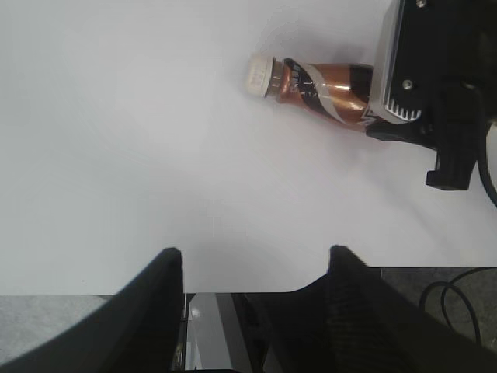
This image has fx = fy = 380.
Operator: If the robot turned its wrist camera as little as possible so that the bottle located at 330,91 ended up dead centre, would it turn right or left? Return JSON.
Robot: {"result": "right"}
Operator: Turn this picture through a half turn: is the bottle located at 330,91 then on the left or right of it? Return JSON.
Robot: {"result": "left"}
